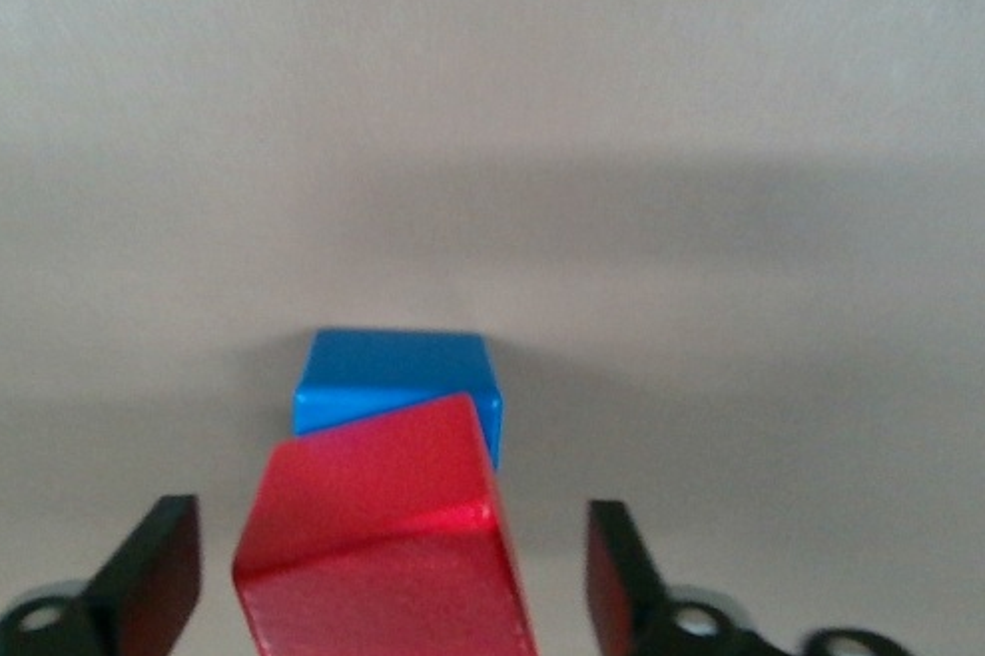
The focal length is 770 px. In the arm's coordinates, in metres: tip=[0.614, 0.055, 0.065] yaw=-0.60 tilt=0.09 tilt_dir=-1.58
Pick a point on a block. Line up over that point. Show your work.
Block: at (377, 589)
Going straight down, the gripper lands at: (400, 529)
Gap right in the picture: about -0.003 m
Gap up in the picture: about 0.003 m
Picture right, in the arm's axes = (cos(yaw), sin(yaw)) = (cos(-0.60), sin(-0.60)) = (0.825, -0.565)
Picture up, in the arm's axes = (-sin(yaw), cos(yaw)) = (0.565, 0.825)
Move = gap right * picture right + gap up * picture up = -0.003 * (0.825, -0.565) + 0.003 * (0.565, 0.825) = (-0.001, 0.004) m
Goal = tip + move = (0.614, 0.055) + (-0.001, 0.004) = (0.613, 0.059) m
Length of the move = sqrt((-0.001)^2 + 0.004^2) = 0.004 m
Lined up to begin with (within 0.02 m)? 0.004 < 0.02, so yes
